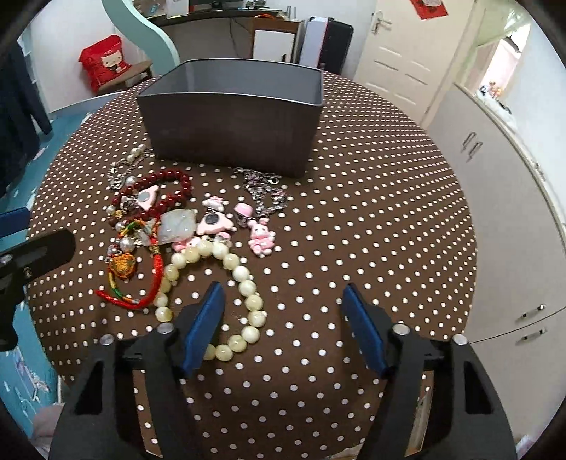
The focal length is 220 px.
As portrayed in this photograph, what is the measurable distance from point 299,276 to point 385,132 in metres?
0.23

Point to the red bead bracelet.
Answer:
[170,188]

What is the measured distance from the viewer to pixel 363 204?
0.17 m

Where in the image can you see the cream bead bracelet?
(244,280)

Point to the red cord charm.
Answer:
(122, 269)

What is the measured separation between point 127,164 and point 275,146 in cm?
14.1

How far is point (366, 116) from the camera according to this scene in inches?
10.02

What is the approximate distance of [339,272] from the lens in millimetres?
135

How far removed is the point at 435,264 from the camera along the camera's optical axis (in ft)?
0.48

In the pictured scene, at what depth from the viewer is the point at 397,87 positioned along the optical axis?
151.3 centimetres

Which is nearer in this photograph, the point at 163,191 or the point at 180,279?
the point at 180,279

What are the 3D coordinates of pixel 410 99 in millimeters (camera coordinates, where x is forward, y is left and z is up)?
(1567, -1249, 1271)

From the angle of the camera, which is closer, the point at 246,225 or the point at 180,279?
the point at 180,279

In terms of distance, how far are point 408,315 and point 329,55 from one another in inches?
67.46

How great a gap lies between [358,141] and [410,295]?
167mm

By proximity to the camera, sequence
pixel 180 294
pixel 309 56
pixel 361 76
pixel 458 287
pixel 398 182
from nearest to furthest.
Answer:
pixel 180 294
pixel 458 287
pixel 398 182
pixel 309 56
pixel 361 76

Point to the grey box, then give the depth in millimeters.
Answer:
[234, 142], 153 millimeters

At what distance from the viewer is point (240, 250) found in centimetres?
13.4

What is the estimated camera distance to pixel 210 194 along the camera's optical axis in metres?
0.15

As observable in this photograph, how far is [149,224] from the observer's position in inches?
4.95

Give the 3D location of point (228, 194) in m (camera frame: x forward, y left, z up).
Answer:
(0.156, 0.040, 0.027)

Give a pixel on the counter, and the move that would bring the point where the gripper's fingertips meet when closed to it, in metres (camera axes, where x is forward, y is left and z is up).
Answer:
[389,198], offset (0.046, -0.094, 0.065)

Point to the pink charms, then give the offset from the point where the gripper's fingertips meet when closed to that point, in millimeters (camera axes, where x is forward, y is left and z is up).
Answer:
(260,241), offset (6, 15, 30)
